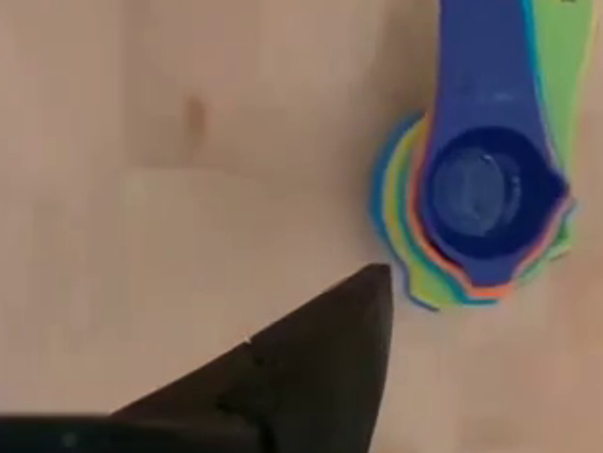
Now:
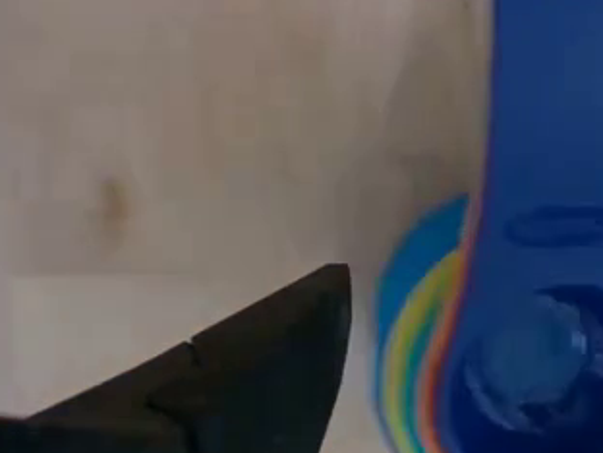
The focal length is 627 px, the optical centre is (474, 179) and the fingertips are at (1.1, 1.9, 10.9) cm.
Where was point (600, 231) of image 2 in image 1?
[508, 94]
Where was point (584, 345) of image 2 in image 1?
[505, 178]
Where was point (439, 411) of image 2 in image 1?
[420, 202]
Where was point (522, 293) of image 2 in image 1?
[467, 129]
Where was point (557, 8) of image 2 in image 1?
out of view
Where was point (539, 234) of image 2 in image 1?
[473, 95]
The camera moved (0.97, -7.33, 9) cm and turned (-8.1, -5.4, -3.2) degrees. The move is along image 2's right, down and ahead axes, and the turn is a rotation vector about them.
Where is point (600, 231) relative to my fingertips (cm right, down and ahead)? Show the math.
Match in image 1: (508, 94)
Lens distortion: small
Corrected for the turn = (508, 94) rotated by (8.1, 5.4, 3.2) degrees = (577, 4)
Shift in y = 4 - 231 = -227 px
Pixels from centre = 4 - 179 = -175 px
Depth = (focal length * move down - pixels from centre * move ahead) / shift = (627 * (-7.33) - (-175) * 9) / (-227) = (-4595.91 - (-1575)) / (-227) = -3020.91 / (-227) = 13.3 cm
Right of the camera = (x - centre x) * depth / focal length = (600 - 474) * 13.3 / 627 = 2.7 cm
Down from the camera = (y - centre y) * depth / focal length = (231 - 179) * 13.3 / 627 = 1.1 cm
Offset = (right, down, depth) - fingertips = (2.7, 1.1, 13.3) - (1.1, 1.9, 10.9) = (1.6, -0.8, 2.4) cm
Between the fingers? no
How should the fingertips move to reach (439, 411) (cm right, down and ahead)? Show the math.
Match in image 1: (420, 202)
Lens distortion: small
Corrected for the turn = (420, 202) rotated by (8.1, 5.4, 3.2) degrees = (480, 112)
Shift in y = 112 - 411 = -299 px
Pixels from centre = 112 - 179 = -67 px
Depth = (focal length * move down - pixels from centre * move ahead) / shift = (627 * (-7.33) - (-67) * 9) / (-299) = (-4595.91 - (-603)) / (-299) = -3992.91 / (-299) = 13.4 cm
Right of the camera = (x - centre x) * depth / focal length = (439 - 474) * 13.4 / 627 = -0.7 cm
Down from the camera = (y - centre y) * depth / focal length = (411 - 179) * 13.4 / 627 = 5.0 cm
Offset = (right, down, depth) - fingertips = (-0.7, 5.0, 13.4) - (1.1, 1.9, 10.9) = (-1.8, 3.1, 2.5) cm
Between the fingers? no
